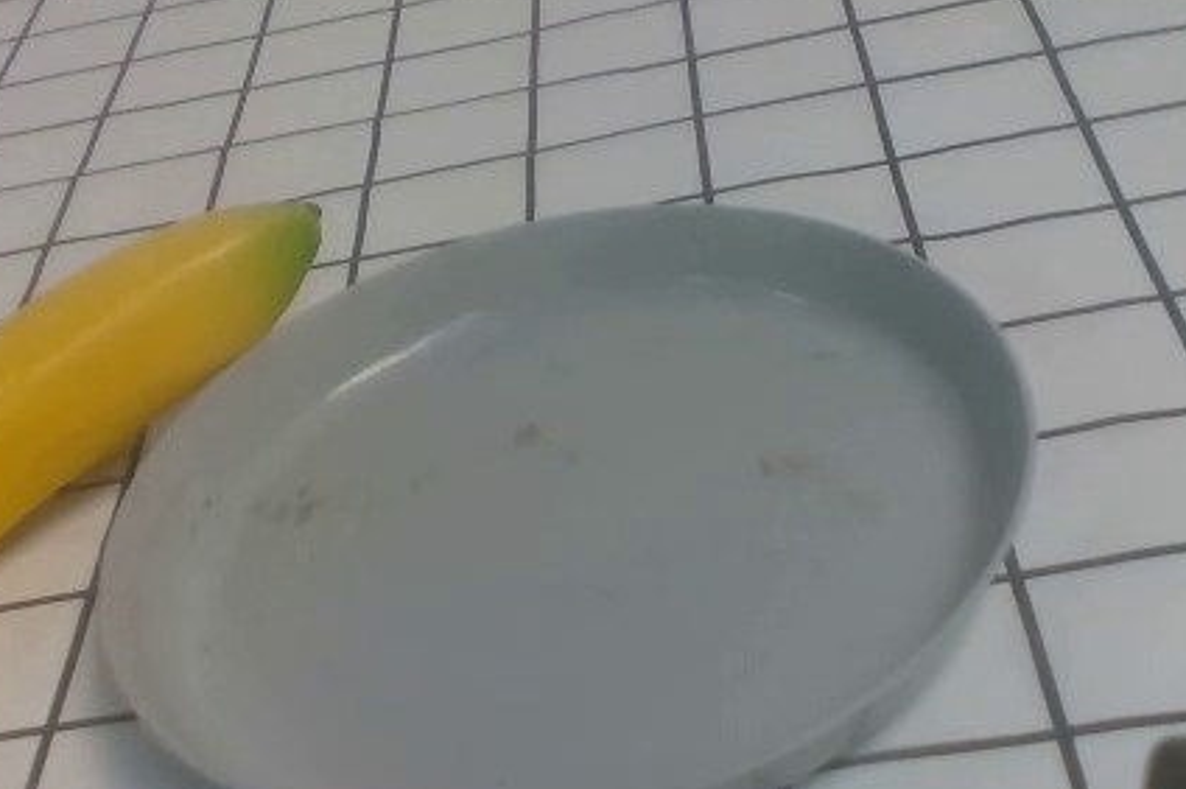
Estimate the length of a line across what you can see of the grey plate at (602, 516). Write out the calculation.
True size ≈ 17.9 cm
Edges: (106, 653), (1029, 422)
Size in the image = √((1029 − 106)² + (653 − 422)²) = 951 px
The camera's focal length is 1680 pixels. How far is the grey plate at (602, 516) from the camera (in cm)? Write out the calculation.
Distance = focal length × true size / size in the image = 1680 × 17.9 / 951 = 31.6 cm
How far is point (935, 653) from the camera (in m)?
0.282
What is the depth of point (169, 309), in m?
0.367
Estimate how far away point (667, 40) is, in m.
0.503
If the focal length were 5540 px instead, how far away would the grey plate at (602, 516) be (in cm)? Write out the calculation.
Distance = focal length × true size / size in the image = 5540 × 17.9 / 951 = 104.3 cm
